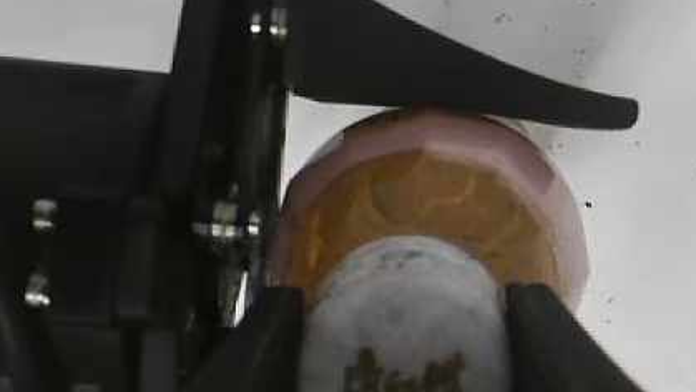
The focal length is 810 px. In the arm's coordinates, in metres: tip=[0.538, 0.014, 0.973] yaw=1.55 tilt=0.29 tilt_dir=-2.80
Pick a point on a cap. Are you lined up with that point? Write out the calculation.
Cap: pixel (401, 359)
Spot straight below the gripper: (408, 347)
Gap right in the image: about 0.001 m
Gap up in the image: about 0.007 m
Image right, in the arm's axes = (cos(yaw), sin(yaw)) = (cos(1.55), sin(1.55)) = (0.021, 1.000)
Image up, in the arm's axes = (-sin(yaw), cos(yaw)) = (-1.000, 0.021)
Move = gap right * image right + gap up * image up = 0.001 * (0.021, 1.000) + 0.007 * (-1.000, 0.021) = (-0.007, 0.001) m
New position = tip + move = (0.538, 0.014) + (-0.007, 0.001) = (0.531, 0.015) m
Length of the move = sqrt((-0.007)^2 + 0.001^2) = 0.007 m
Lined up (within 0.02 m)? 0.007 < 0.02, so yes
